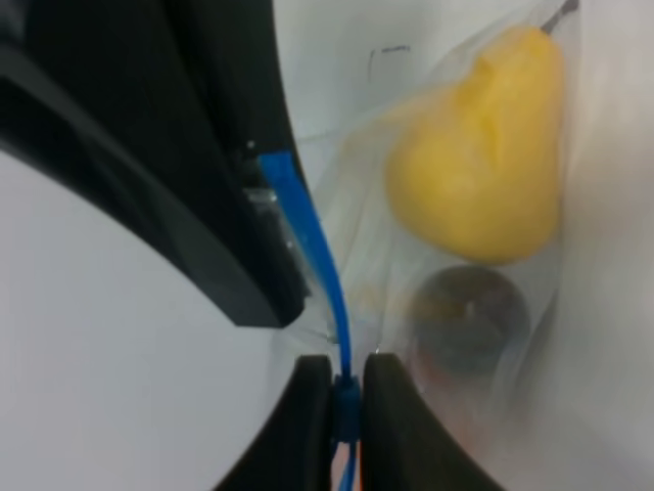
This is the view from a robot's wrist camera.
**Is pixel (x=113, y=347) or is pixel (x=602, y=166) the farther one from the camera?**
pixel (x=113, y=347)

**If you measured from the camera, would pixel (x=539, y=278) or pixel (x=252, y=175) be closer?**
pixel (x=252, y=175)

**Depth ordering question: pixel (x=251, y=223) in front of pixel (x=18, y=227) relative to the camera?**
Yes.

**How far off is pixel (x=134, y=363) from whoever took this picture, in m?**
0.495

